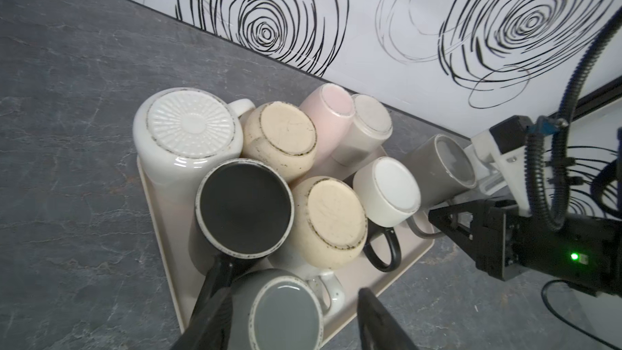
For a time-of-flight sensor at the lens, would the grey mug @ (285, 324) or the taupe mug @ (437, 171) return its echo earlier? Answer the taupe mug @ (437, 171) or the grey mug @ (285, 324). the grey mug
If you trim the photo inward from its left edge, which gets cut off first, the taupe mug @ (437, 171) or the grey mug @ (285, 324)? the grey mug
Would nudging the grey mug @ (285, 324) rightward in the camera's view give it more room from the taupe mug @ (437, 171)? no
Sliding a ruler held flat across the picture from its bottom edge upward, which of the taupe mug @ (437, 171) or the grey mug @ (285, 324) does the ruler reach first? the grey mug
